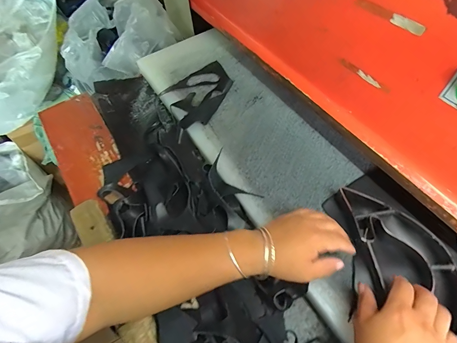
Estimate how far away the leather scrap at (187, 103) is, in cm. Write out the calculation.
Endpoints: (170, 106), (225, 72)
Actual size: about 14.3 cm
Apparent size = sqrt((225 - 170)^2 + (106 - 72)^2) = 65 px
Focal length: about 290 px
Depth = focal length * actual size / apparent size = 290 * 14.3 / 65 = 63.8 cm
